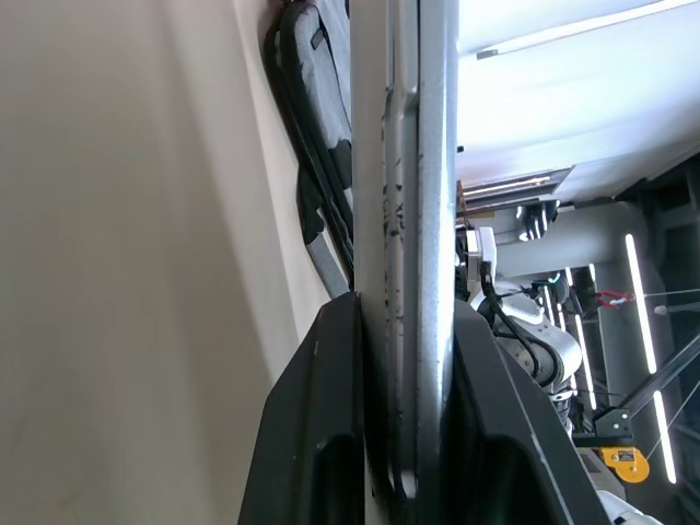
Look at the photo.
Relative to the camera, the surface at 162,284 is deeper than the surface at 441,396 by 9.3 centimetres.
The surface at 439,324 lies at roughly 6.2 centimetres from the camera.
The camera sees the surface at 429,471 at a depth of 6.4 centimetres.
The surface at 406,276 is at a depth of 6.1 centimetres.
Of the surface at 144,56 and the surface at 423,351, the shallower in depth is the surface at 423,351.
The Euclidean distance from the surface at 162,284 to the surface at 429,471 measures 12.5 centimetres.
